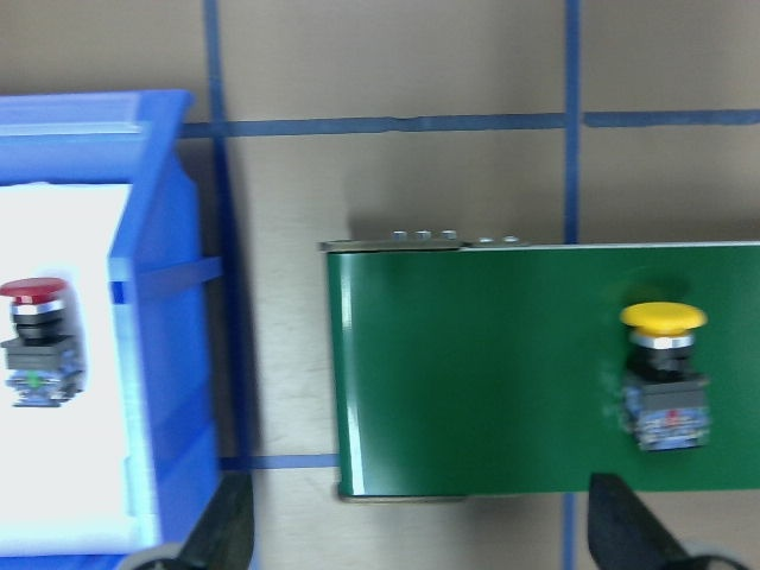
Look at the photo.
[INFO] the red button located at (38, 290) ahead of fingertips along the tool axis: 17.3 centimetres.
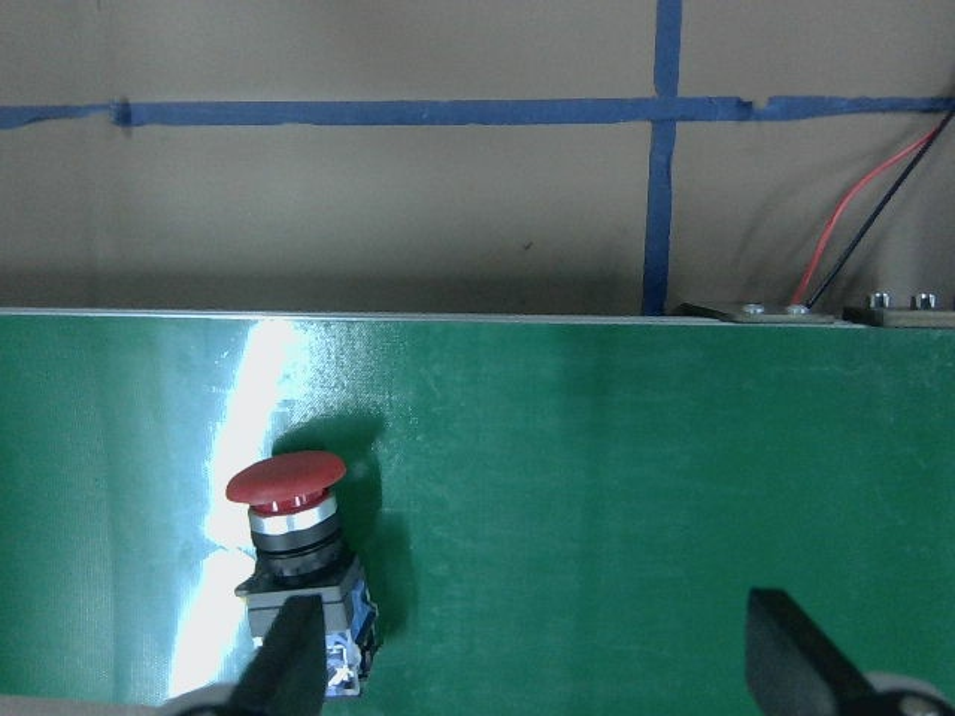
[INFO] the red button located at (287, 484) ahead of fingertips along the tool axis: 6.9 centimetres.
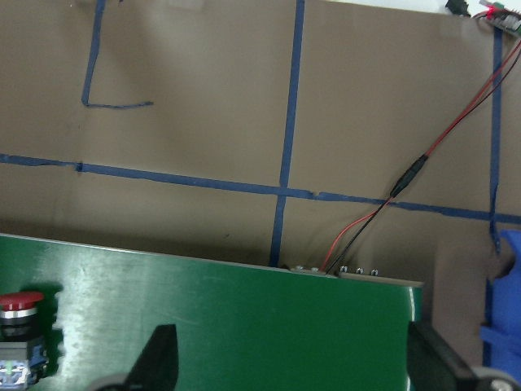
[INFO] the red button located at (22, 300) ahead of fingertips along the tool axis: 17.2 centimetres.
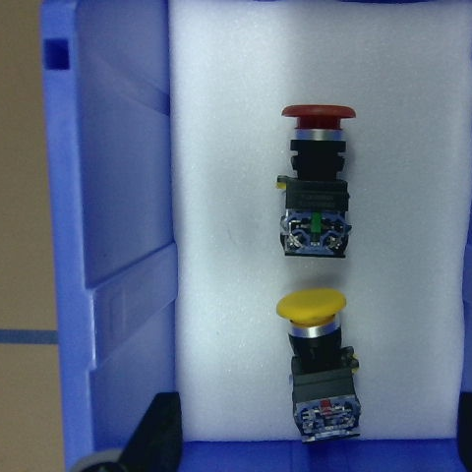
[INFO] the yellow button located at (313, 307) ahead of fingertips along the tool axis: 8.5 centimetres.
